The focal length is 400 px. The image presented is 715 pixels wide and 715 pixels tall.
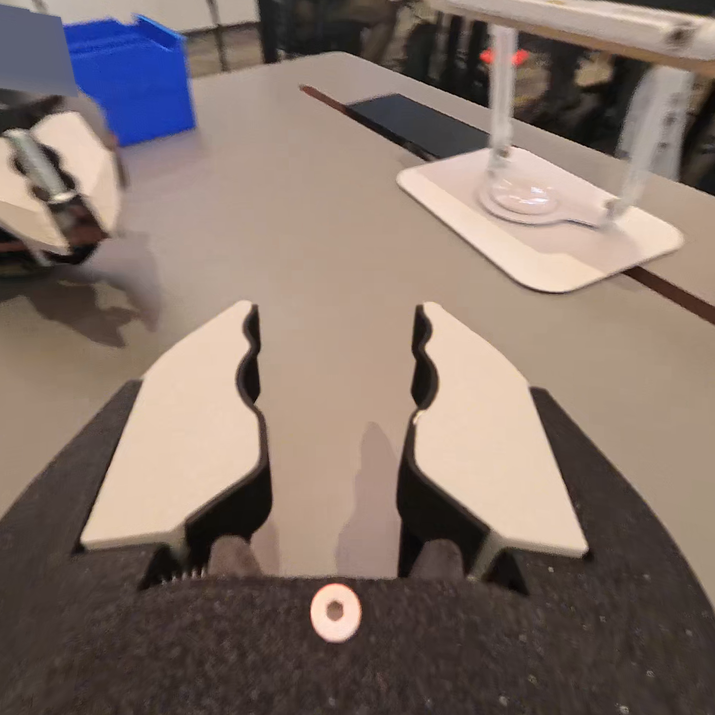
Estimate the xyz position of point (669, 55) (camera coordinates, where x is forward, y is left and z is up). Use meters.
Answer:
(0.216, -0.167, 0.164)

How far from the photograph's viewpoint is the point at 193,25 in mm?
4016

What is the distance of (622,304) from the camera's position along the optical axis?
0.994ft

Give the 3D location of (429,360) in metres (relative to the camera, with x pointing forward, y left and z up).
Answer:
(0.100, -0.017, -0.001)

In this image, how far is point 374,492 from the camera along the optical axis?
21.4cm

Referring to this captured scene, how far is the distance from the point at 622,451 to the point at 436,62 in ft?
9.540

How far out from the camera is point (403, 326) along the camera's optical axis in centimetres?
29.0

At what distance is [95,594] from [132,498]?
0.57 inches

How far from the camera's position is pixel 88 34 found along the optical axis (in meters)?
0.533

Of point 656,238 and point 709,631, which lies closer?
point 709,631

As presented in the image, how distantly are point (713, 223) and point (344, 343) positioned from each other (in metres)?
0.358

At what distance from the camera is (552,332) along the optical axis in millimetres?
286

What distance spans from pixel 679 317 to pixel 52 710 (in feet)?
1.206

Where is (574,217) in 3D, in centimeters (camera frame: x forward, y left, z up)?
(36.4, -19.3, 12.6)

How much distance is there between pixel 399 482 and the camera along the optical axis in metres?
0.082

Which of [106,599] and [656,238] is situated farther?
[656,238]

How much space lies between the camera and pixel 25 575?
0.055 meters

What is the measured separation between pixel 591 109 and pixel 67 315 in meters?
2.879

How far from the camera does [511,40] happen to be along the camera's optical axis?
336 millimetres

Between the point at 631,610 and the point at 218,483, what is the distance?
0.205ft
